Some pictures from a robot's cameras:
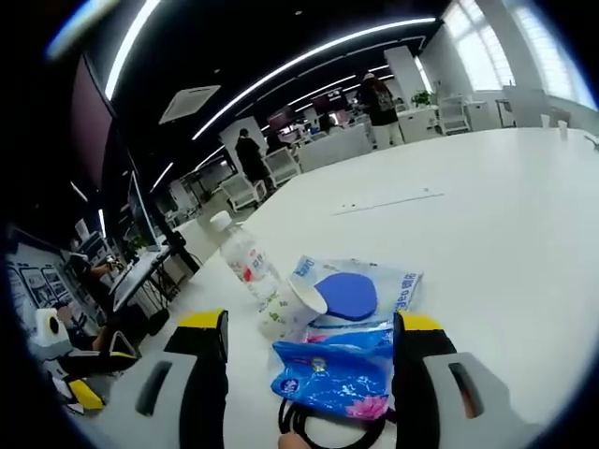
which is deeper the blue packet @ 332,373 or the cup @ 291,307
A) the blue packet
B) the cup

B) the cup

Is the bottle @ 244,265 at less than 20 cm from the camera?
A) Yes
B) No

B) No

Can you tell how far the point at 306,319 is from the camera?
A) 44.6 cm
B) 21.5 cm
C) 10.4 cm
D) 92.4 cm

B) 21.5 cm

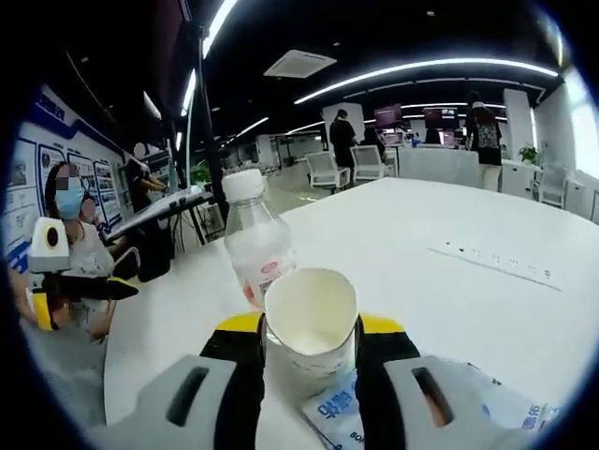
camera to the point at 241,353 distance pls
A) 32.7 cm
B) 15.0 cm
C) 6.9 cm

C) 6.9 cm

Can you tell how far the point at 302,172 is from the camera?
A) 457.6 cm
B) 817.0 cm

A) 457.6 cm

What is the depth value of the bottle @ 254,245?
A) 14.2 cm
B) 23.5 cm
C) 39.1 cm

A) 14.2 cm

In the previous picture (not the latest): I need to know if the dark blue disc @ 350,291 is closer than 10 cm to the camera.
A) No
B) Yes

A) No

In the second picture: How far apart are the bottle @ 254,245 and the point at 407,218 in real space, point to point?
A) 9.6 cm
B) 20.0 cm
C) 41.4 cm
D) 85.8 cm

C) 41.4 cm

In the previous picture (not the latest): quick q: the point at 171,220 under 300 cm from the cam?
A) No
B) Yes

A) No

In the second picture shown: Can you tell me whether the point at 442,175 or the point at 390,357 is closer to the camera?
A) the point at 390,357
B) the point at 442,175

A) the point at 390,357

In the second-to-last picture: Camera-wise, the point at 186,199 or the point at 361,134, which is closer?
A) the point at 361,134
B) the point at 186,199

A) the point at 361,134

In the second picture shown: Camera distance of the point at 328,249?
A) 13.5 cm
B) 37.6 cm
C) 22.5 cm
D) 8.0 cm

B) 37.6 cm

